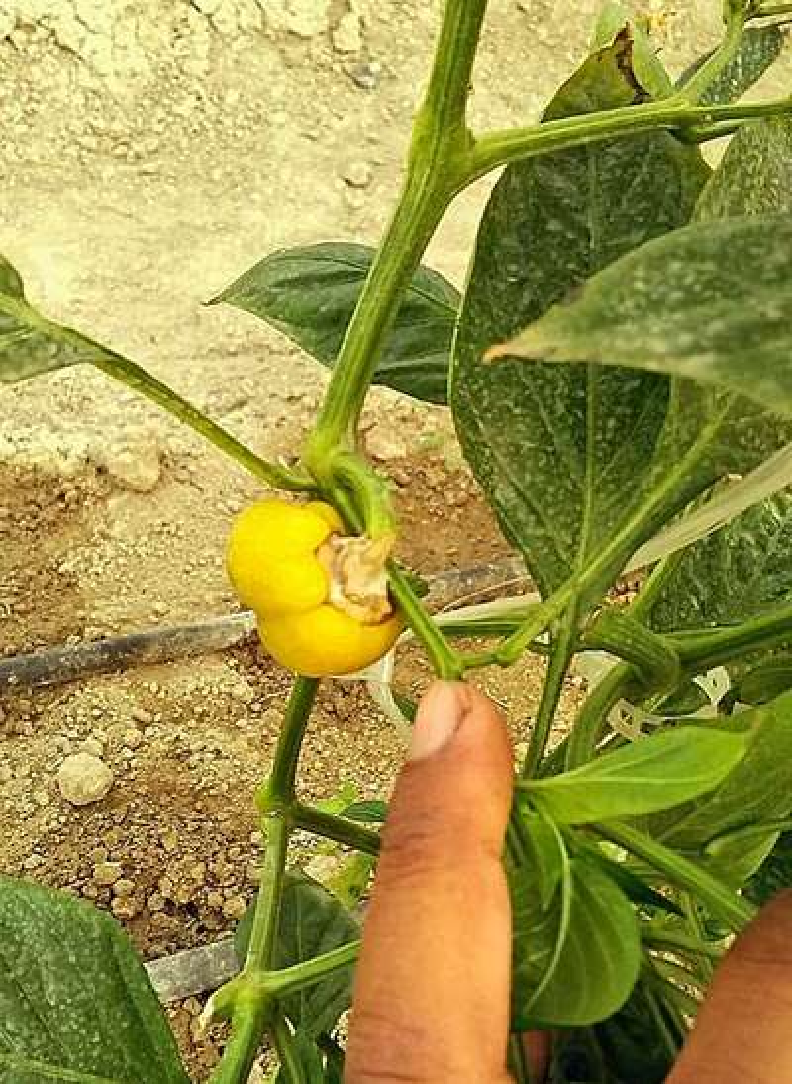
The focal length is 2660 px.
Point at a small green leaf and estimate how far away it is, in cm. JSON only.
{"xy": [331, 306], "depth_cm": 50.5}
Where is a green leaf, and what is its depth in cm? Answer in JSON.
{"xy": [535, 266], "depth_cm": 43.1}
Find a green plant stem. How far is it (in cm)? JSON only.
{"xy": [202, 425], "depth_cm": 40.9}
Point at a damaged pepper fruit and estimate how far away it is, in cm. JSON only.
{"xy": [313, 587], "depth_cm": 38.5}
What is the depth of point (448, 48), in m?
0.385
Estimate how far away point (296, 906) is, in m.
0.561
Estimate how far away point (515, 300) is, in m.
0.429
